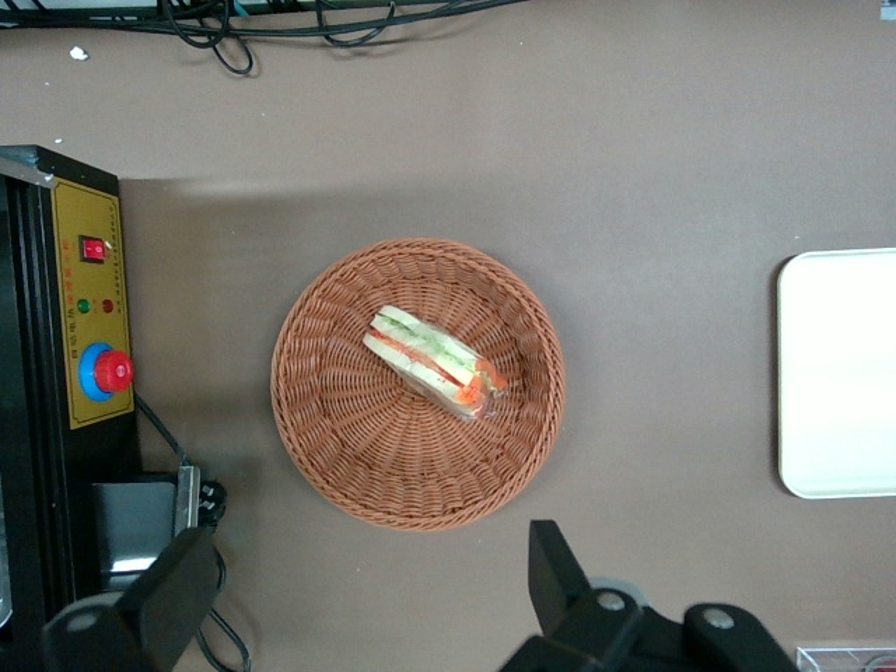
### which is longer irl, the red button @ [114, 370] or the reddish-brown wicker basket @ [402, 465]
the reddish-brown wicker basket

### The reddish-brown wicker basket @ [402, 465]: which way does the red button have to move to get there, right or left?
right

